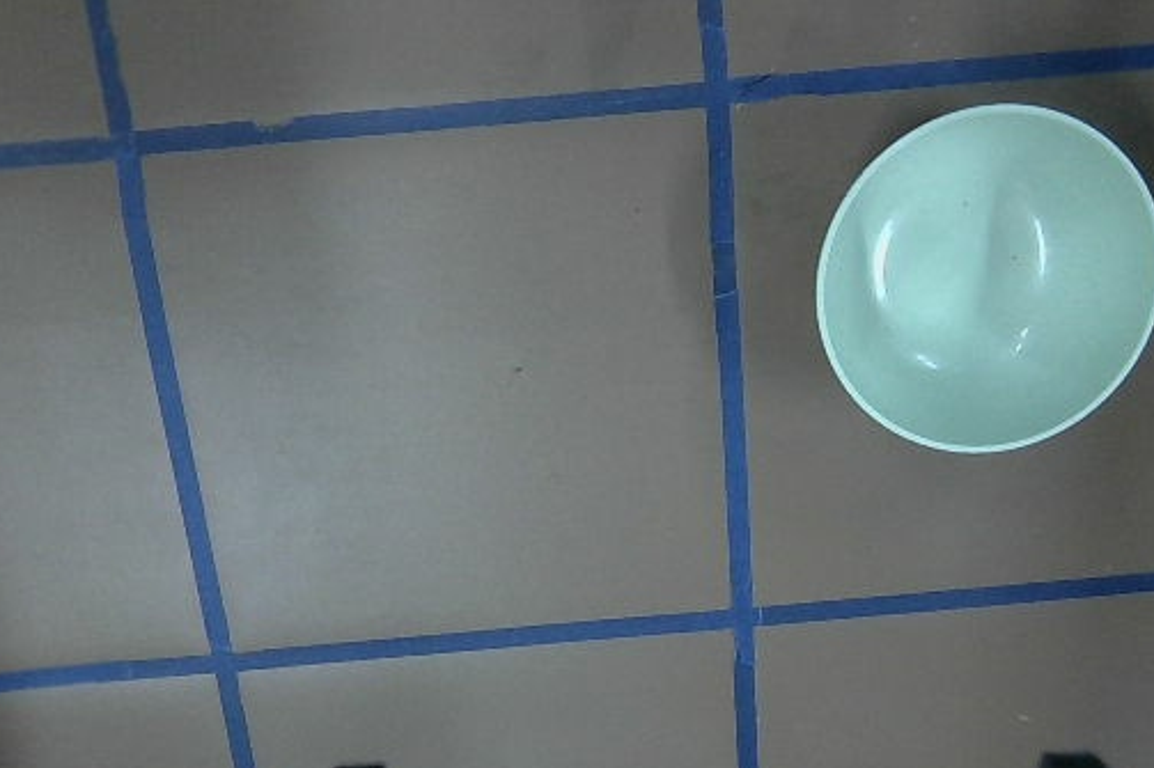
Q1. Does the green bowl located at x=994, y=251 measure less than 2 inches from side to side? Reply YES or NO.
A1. NO

